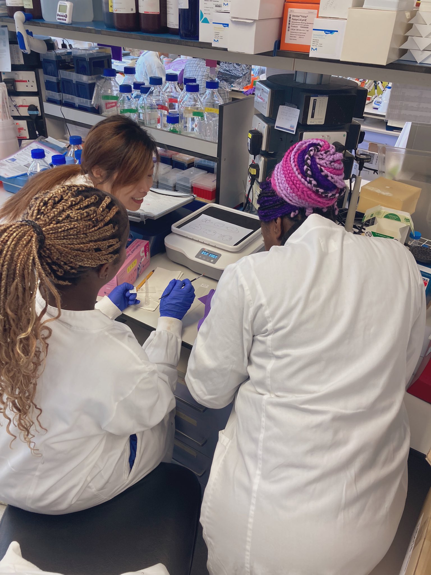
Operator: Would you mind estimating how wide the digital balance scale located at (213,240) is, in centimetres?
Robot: Approximately 28.3 centimetres.
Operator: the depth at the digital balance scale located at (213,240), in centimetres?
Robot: Depth: 167.7 centimetres.
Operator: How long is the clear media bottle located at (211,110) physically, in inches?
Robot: close to 8.5 inches
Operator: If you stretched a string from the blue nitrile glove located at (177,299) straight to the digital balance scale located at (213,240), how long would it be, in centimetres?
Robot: About 25.7 centimetres.
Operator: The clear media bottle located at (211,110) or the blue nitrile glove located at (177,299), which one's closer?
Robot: The blue nitrile glove is closer.
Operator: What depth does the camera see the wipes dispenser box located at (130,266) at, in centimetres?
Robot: The depth is 163.1 centimetres.
